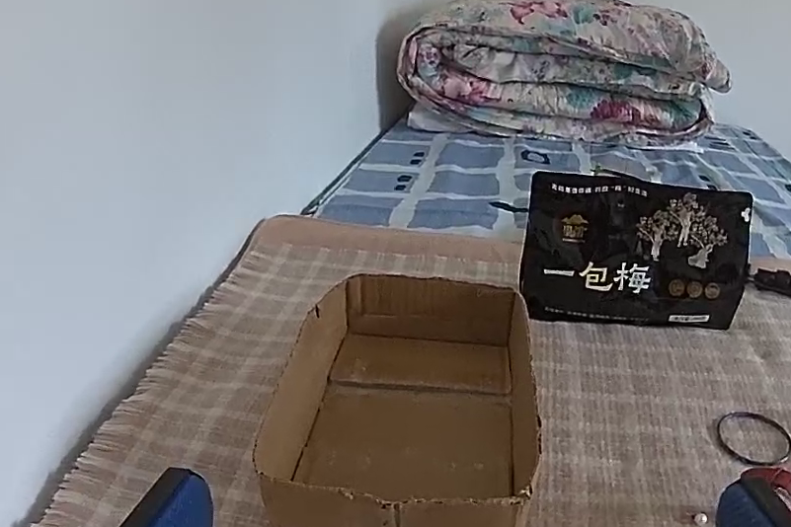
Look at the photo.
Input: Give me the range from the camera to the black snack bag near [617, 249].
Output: 59.2cm
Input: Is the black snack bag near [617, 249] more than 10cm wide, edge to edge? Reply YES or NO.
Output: YES
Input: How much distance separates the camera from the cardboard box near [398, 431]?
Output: 45.6cm
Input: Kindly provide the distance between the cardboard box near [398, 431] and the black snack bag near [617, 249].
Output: 28.8cm
